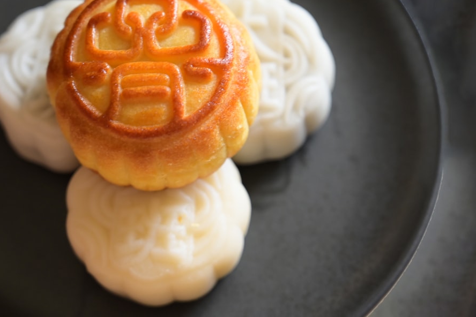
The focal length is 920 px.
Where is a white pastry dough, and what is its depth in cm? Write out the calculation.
Pixel: (158, 234)
Edges: (68, 234), (245, 233)
Size in the image = sqrt((245 - 68)^2 + (234 - 233)^2) = 177 px
True size: about 5.4 cm
Depth = focal length * true size / size in the image = 920 * 5.4 / 177 = 28.1 cm
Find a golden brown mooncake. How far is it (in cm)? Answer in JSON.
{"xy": [153, 82], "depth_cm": 26.4}
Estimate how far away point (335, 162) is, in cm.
31.2
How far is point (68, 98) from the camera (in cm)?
26.8
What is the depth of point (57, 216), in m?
0.299
